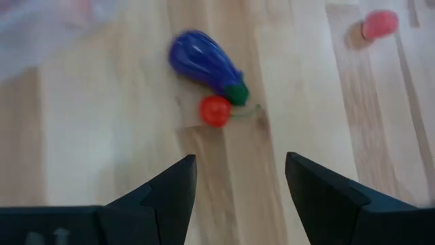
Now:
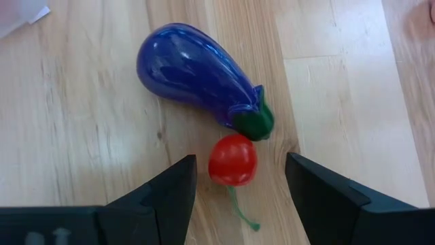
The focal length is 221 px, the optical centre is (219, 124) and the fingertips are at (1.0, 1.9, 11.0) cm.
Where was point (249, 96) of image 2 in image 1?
[234, 75]
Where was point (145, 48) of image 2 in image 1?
[173, 45]
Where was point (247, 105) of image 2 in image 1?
[233, 81]
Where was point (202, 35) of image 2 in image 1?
[207, 37]
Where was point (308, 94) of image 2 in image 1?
[274, 80]
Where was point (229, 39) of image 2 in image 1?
[223, 39]
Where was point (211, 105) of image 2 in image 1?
[211, 80]
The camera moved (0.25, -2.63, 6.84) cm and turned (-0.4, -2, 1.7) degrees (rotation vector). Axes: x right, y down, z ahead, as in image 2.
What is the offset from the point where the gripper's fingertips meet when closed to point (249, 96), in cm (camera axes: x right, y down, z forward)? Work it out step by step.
In image 1: (234, 75)
Lens distortion: small
With the camera's turn undone = (234, 75) rotated by (0.4, 2, -1.7) degrees = (240, 73)
Shift in y = 73 − 96 = -23 px
Pixels from centre = 73 − 124 = -51 px
Depth = (focal length × move down − pixels from centre × move ahead) ÷ shift = (221 × (-2.63) − (-51) × 6.84) ÷ (-23) = (-581.23 − (-348.84)) ÷ (-23) = -232.39 ÷ (-23) = 10.1 cm
Right of the camera = (x − centre x) × depth ÷ focal length = (249 − 219) × 10.1 ÷ 221 = 1.4 cm
Down from the camera = (y − centre y) × depth ÷ focal length = (96 − 124) × 10.1 ÷ 221 = -1.3 cm
Offset = (right, down, depth) − fingertips = (1.4, -1.3, 10.1) − (1.0, 1.9, 11.0) = (0.4, -3.2, -0.9) cm
Between the fingers? no
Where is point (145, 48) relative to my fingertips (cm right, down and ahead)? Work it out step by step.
In image 1: (173, 45)
Lens distortion: small
With the camera's turn undone = (173, 45) rotated by (0.4, 2, -1.7) degrees = (179, 45)
Shift in x = 179 − 145 = 34 px
Pixels from centre = 179 − 219 = -40 px
Depth = (focal length × move right − pixels from centre × move ahead) ÷ shift = (221 × 0.25 − (-40) × 6.84) ÷ 34 = (55.25 − (-273.6)) ÷ 34 = 328.85 ÷ 34 = 9.7 cm
Right of the camera = (x − centre x) × depth ÷ focal length = (145 − 219) × 9.7 ÷ 221 = -3.2 cm
Down from the camera = (y − centre y) × depth ÷ focal length = (48 − 124) × 9.7 ÷ 221 = -3.3 cm
Offset = (right, down, depth) − fingertips = (-3.2, -3.3, 9.7) − (1.0, 1.9, 11.0) = (-4.2, -5.2, -1.3) cm
Between the fingers? no
